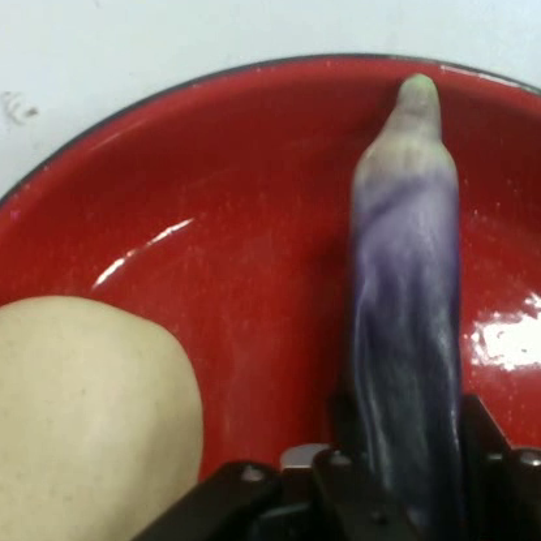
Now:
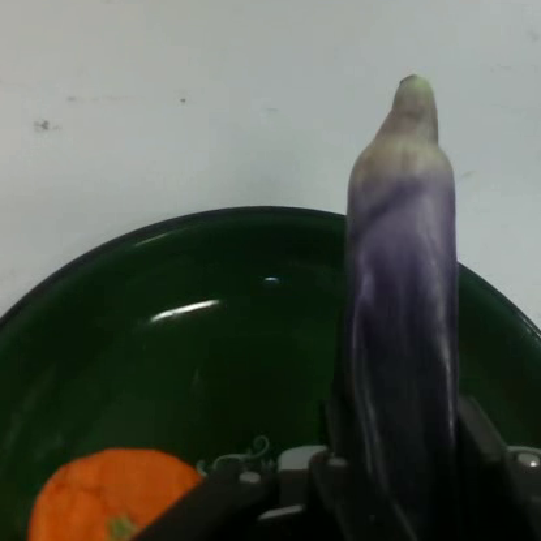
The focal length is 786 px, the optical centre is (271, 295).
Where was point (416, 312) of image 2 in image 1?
moved
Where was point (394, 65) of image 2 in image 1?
out of view
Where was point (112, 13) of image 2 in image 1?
out of view
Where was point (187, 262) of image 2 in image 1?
out of view
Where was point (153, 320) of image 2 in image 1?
out of view
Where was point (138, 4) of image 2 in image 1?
out of view
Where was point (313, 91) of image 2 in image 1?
out of view
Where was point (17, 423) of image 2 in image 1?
out of view
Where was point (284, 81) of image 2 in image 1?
out of view
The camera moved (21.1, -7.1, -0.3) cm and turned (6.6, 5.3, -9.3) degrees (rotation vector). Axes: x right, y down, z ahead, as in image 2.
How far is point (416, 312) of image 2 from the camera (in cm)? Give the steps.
In image 1: it moved, so can't triangulate
Depth ≈ 16.8 cm
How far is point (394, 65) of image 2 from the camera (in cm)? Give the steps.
In image 1: out of view, so can't triangulate
Depth ≈ 36.7 cm
